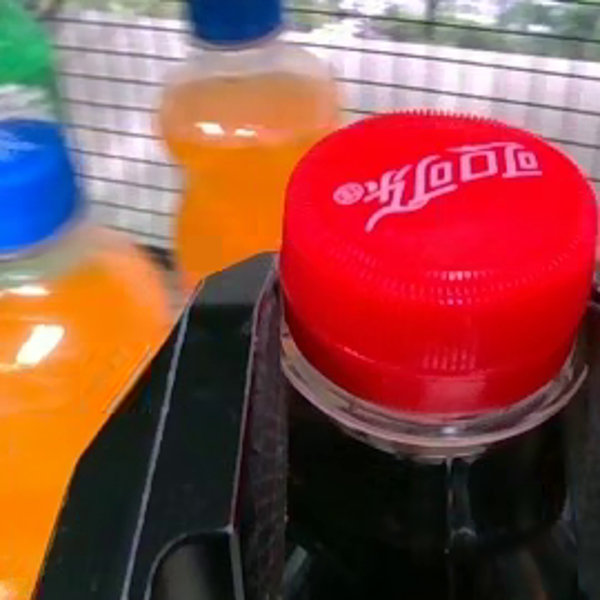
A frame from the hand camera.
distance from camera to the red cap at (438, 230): 7 cm
